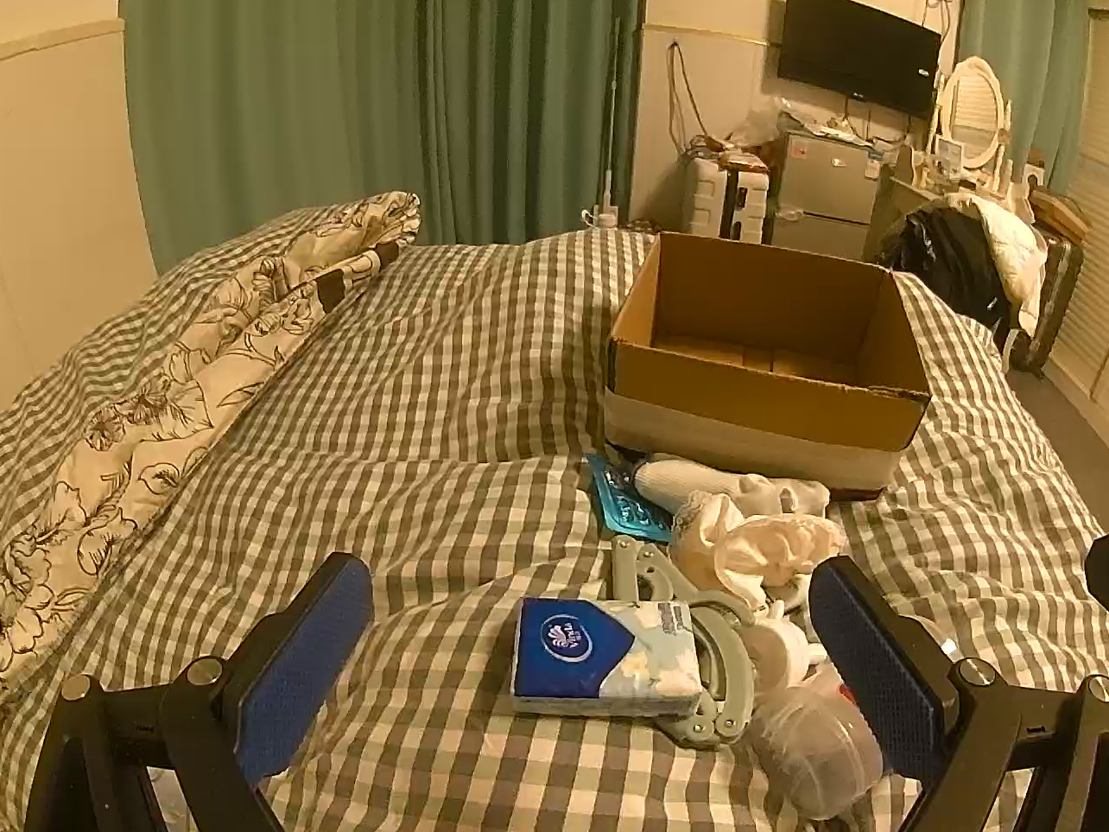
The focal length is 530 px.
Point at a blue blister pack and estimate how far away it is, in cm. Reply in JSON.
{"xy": [626, 511], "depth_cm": 31.8}
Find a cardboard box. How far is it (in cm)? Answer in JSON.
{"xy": [823, 390], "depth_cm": 30.5}
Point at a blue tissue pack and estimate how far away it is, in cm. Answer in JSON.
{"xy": [583, 656], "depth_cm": 18.9}
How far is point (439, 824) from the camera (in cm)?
14.5
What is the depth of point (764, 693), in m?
0.205
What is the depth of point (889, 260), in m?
1.238
